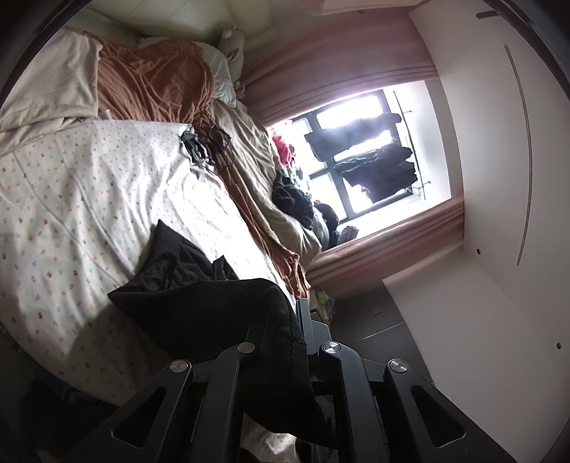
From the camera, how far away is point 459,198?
173.5 cm

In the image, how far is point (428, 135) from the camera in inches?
69.27

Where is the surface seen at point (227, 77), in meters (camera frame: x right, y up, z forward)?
(-0.296, 0.855, 0.826)

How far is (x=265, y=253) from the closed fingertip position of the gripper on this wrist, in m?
0.91

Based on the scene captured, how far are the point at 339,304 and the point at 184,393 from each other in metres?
2.31

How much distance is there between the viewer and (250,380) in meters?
0.07

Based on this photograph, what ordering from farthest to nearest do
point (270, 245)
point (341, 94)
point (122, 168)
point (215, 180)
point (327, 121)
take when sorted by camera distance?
1. point (327, 121)
2. point (341, 94)
3. point (270, 245)
4. point (215, 180)
5. point (122, 168)

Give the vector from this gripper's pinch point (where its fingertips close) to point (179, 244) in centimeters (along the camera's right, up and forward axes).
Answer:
(-22.4, 3.9, 28.8)

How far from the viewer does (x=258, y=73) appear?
4.085ft

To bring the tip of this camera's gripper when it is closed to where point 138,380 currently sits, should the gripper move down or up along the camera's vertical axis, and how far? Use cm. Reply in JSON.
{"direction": "down", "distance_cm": 14.9}

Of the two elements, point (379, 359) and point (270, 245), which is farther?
point (379, 359)

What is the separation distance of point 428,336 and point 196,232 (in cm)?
192.7

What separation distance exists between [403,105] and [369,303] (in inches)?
88.05

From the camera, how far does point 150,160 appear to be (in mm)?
436

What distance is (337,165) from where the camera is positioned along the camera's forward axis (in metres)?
2.31

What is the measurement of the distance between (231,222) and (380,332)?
165.4 cm

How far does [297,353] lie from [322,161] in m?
2.23

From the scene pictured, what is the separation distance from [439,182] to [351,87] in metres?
1.54

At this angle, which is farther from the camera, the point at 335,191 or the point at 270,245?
the point at 335,191

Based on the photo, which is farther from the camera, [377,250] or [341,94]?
[377,250]

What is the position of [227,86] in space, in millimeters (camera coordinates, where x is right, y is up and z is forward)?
(-293, 793, 832)

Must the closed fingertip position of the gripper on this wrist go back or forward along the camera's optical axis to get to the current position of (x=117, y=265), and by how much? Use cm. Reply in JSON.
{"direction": "forward", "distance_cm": 13.5}

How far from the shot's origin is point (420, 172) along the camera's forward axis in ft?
7.21

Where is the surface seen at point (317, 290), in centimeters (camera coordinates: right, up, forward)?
(29.7, -42.4, 207.6)

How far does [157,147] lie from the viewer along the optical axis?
1.588ft

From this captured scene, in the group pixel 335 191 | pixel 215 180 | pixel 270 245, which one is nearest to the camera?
pixel 215 180

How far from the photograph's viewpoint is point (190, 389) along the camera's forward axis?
0.06m
